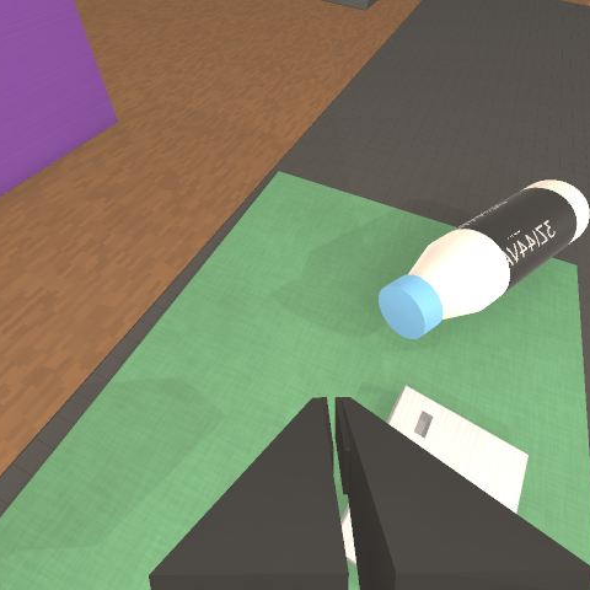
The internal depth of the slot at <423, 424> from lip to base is 1 centimeter.
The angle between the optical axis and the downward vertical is 36°.
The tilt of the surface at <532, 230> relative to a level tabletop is 23°.
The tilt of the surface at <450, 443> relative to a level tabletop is 0°.
